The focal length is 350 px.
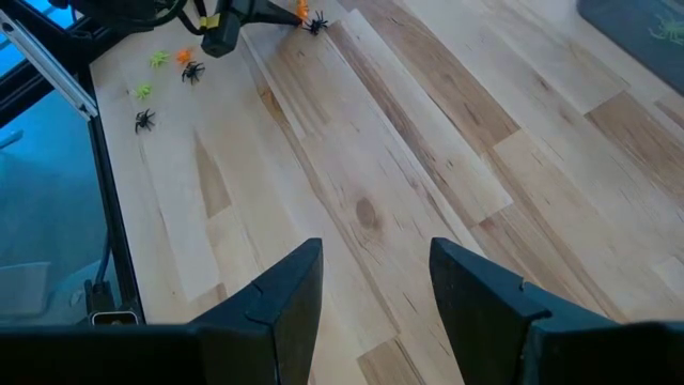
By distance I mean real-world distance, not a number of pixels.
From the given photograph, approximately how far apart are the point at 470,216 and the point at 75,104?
527mm

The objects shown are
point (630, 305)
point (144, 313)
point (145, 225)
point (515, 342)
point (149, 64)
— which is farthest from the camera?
point (149, 64)

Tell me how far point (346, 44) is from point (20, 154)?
502 millimetres

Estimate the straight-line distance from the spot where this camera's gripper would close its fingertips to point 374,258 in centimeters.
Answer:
19.6

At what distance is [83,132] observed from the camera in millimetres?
472

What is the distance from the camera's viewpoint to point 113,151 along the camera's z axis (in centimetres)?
44.4

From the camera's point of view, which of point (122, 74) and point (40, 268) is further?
point (122, 74)

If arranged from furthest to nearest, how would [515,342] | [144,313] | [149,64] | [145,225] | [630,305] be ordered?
[149,64] > [145,225] > [144,313] > [630,305] > [515,342]

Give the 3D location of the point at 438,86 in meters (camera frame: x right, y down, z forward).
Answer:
(0.088, -0.103, 0.335)

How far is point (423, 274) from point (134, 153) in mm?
380

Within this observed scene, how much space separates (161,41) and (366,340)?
1.580 ft

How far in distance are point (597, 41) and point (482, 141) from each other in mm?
135

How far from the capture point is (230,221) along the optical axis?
35.7 cm

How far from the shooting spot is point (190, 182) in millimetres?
390

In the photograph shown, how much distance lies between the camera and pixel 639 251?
24.6 cm

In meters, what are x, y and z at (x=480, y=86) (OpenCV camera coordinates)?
(0.124, -0.099, 0.322)

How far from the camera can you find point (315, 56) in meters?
0.393

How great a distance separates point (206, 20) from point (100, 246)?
0.921ft

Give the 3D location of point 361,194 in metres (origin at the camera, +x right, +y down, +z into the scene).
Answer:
(0.013, 0.001, 0.324)

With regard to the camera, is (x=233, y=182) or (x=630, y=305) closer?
(x=630, y=305)

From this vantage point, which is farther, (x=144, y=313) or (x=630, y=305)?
(x=144, y=313)

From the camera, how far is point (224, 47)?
34.5 centimetres

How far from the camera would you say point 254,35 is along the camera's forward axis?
0.433m

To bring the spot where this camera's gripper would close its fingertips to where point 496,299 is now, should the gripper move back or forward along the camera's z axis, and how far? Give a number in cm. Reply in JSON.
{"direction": "back", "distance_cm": 4.2}

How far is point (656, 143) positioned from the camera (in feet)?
0.866

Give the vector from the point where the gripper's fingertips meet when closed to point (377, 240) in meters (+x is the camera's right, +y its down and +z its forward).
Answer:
(0.016, 0.023, 0.196)

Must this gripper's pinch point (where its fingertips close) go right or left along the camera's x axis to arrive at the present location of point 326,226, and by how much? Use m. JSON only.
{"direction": "left", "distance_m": 0.031}
